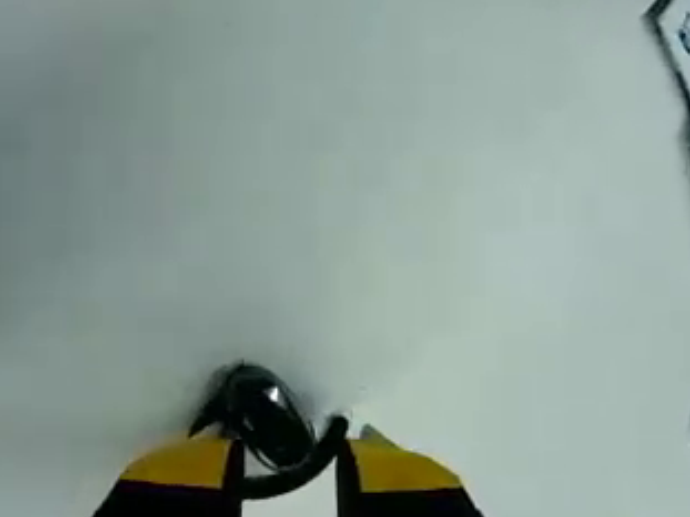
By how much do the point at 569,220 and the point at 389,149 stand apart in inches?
3.70

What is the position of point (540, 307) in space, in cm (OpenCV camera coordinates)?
(8.0, 2.1, 18.1)

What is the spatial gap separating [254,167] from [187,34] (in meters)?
0.047

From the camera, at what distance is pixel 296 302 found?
138 mm

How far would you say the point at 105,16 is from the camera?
0.113 meters

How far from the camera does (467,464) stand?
0.547 ft

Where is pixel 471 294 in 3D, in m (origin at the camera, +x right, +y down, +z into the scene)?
(0.046, 0.013, 0.165)

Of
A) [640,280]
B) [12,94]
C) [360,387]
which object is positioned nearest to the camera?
[12,94]

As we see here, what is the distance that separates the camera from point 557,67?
19.0 centimetres

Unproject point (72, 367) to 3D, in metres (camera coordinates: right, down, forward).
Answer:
(-0.074, 0.032, 0.112)

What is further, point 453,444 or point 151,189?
point 453,444

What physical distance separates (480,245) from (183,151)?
10.7 centimetres

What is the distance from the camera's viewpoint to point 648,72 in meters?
0.231

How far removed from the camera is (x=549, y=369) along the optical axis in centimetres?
18.4

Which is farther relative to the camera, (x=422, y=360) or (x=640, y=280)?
(x=640, y=280)

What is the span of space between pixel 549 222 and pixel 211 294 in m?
0.137

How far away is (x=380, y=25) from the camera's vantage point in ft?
0.495

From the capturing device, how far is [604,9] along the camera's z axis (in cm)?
21.4

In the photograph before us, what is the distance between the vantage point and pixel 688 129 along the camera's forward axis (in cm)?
25.2

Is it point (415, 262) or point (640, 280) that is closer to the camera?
point (415, 262)

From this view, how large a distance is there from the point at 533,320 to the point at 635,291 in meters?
0.084

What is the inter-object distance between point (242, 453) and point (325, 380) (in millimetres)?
45

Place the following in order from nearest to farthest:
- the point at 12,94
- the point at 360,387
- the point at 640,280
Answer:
the point at 12,94
the point at 360,387
the point at 640,280
